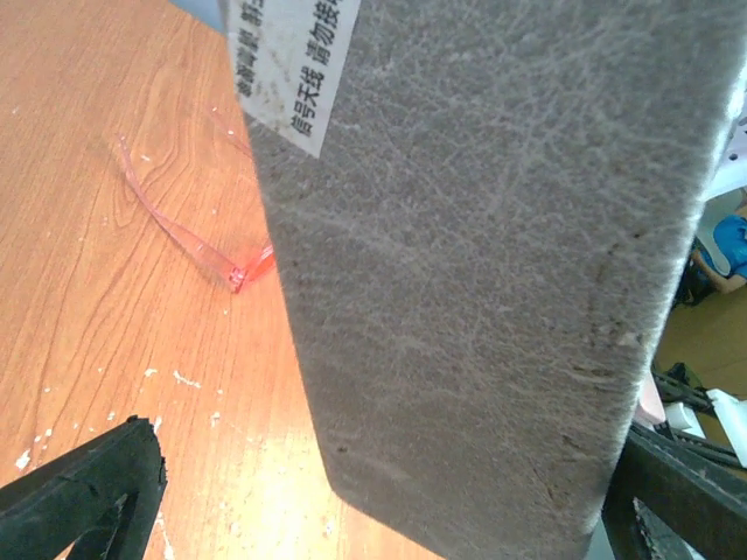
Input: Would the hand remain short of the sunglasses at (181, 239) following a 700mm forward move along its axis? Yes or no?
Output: No
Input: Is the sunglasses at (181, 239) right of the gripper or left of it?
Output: left
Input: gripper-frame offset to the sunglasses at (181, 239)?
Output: Left 154mm, down 50mm and forward 269mm
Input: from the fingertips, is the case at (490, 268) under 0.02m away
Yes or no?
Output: No
